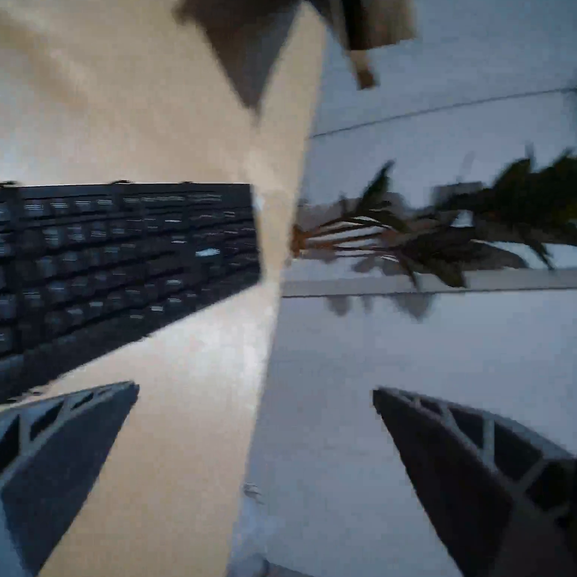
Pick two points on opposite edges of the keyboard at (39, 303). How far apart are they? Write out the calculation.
Actual size ≈ 13.7 cm
Opposite edges: (16, 187), (54, 378)
Size in the image = √((54 − 16)² + (378 − 187)²) = 195 px
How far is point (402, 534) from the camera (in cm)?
120.6
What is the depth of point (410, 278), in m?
1.579
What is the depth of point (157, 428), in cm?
35.0
